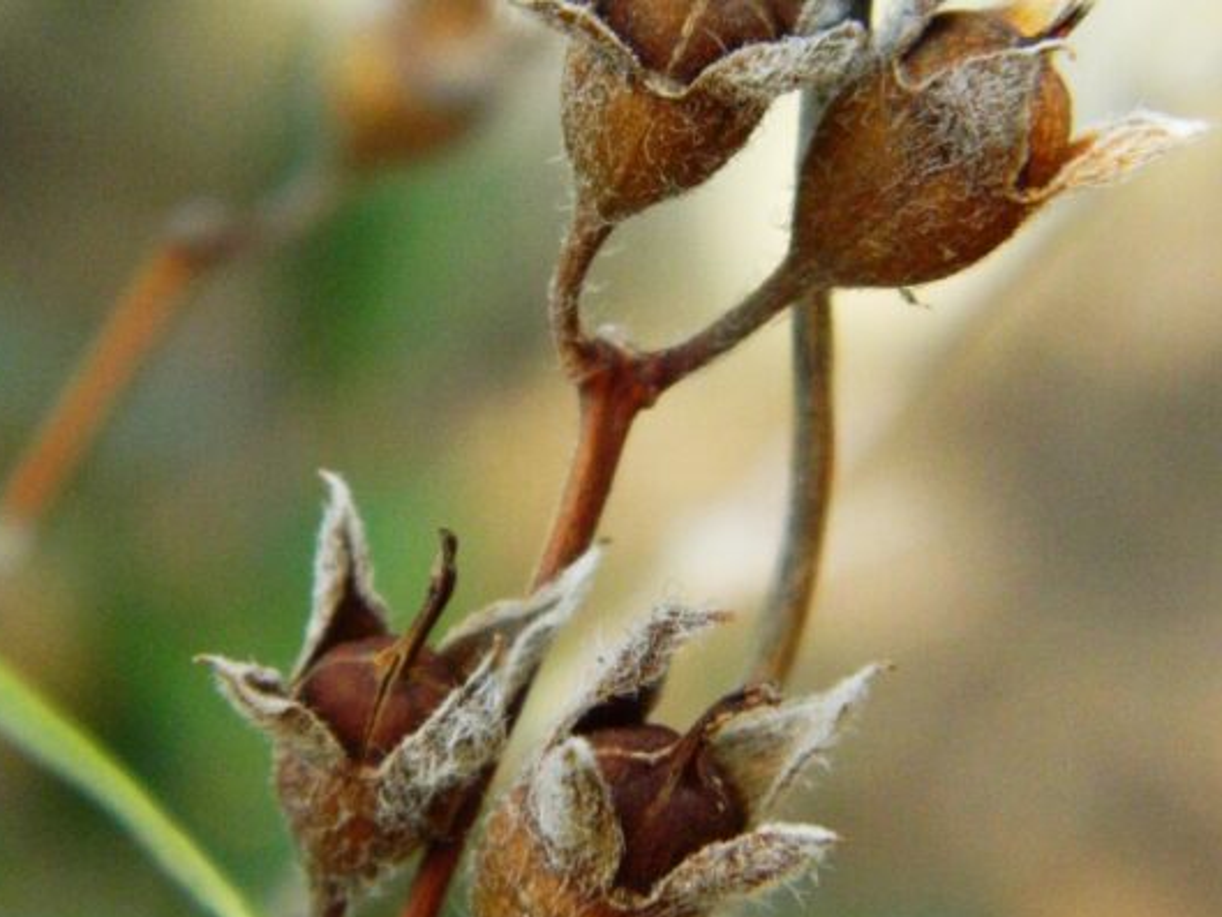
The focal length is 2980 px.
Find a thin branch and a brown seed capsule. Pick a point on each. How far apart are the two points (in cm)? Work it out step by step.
Thin branch: at (805, 467), depth ≈ 9.2 cm
Brown seed capsule: at (664, 800), depth ≈ 8.3 cm
Gap in the image plane ≈ 1.0 cm
Depth gap = 9.2 - 8.3 = 0.9 cm
Straight-line distance = sqrt(gap in the image plane^2 + depth gap^2) = sqrt(1.0^2 + 0.9^2) = 1.3 cm
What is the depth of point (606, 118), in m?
0.083
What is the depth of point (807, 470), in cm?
9.2
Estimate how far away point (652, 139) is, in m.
0.082
